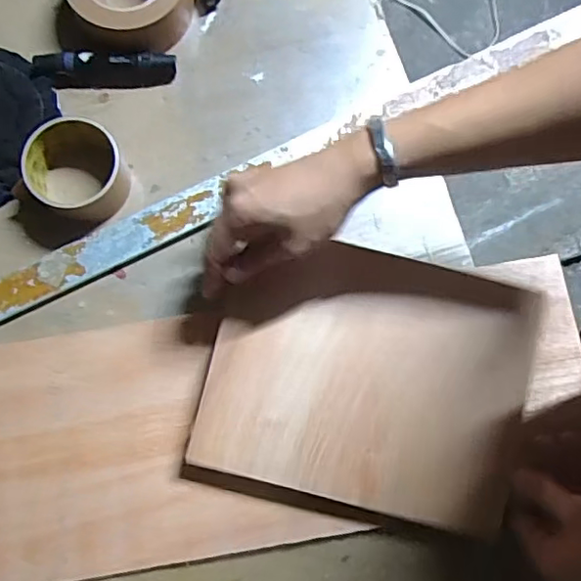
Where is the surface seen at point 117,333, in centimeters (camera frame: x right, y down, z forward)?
(-15.2, 3.7, 50.8)

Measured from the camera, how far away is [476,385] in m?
0.476

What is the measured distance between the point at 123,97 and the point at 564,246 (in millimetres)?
1112

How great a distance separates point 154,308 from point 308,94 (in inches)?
9.84

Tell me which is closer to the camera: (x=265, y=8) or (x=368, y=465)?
(x=368, y=465)

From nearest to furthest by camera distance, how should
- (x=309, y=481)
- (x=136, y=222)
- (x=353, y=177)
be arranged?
1. (x=353, y=177)
2. (x=309, y=481)
3. (x=136, y=222)

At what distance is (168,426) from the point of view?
0.495 metres

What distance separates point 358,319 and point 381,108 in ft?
0.681

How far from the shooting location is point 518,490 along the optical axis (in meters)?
0.463

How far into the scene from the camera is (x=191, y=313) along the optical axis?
51.5cm

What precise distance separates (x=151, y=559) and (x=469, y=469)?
0.267 metres

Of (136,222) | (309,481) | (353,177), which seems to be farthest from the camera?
(136,222)

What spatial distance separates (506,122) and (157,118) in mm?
327

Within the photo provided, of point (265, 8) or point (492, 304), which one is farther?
point (265, 8)

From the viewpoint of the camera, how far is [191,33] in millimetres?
563

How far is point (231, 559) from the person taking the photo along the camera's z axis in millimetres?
484

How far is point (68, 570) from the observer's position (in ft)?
1.545

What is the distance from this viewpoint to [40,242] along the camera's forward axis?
52.0 cm

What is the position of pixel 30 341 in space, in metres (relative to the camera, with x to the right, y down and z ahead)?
(-0.226, 0.045, 0.500)

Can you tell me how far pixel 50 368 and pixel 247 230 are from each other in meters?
0.228

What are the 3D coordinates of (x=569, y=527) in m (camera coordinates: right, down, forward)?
(0.193, 0.164, 0.417)

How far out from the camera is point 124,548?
475 millimetres
